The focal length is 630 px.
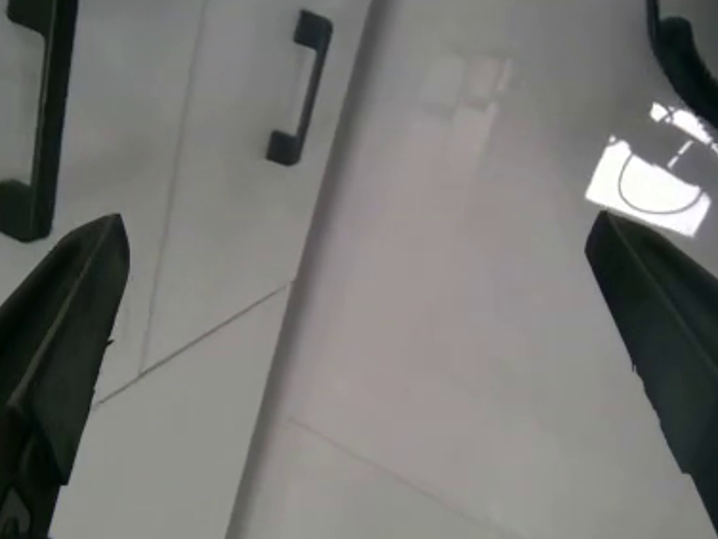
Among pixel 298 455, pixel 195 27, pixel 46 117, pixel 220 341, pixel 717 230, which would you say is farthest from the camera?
pixel 298 455

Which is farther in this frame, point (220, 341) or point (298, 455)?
point (298, 455)

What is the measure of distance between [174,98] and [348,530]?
1.933 ft

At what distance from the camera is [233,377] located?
44.1 centimetres

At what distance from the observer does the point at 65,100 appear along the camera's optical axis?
19.9cm

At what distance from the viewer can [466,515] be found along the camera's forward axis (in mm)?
653

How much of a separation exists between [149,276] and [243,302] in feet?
0.383

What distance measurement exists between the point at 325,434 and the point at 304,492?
0.280 feet

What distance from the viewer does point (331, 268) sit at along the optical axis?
64.4 centimetres

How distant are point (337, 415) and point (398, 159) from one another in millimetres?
286

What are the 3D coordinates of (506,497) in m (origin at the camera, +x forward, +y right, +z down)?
(0.632, 0.146, 0.229)

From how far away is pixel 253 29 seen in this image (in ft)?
0.988

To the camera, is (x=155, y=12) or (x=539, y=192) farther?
(x=539, y=192)

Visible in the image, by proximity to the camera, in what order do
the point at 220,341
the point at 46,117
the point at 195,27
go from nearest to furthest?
the point at 46,117, the point at 195,27, the point at 220,341

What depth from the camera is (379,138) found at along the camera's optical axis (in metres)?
0.601

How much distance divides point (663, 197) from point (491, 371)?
216 mm

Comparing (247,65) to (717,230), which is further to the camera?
(717,230)

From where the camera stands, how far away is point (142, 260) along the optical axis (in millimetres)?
294

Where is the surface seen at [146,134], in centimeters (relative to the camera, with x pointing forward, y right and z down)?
(25.6, -9.0, -5.6)

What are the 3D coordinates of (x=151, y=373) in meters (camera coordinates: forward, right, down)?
(0.335, -0.114, 0.058)

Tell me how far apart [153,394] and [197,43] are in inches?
7.65

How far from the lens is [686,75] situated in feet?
1.296

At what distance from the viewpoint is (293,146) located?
1.240 ft
